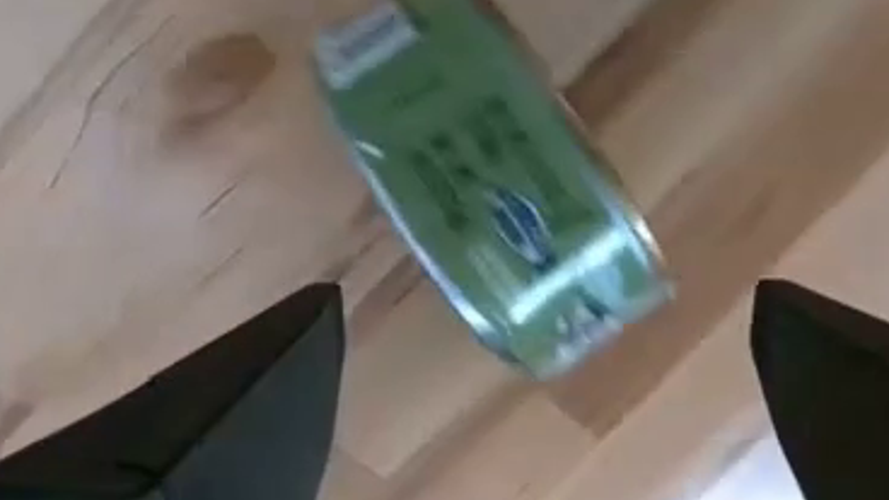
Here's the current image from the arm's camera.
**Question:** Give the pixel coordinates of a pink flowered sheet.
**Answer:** I can't tell, because I don't see any pink flowered sheet.

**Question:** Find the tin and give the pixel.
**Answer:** (494, 216)

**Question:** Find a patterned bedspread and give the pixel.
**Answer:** There isn't a patterned bedspread in this view.

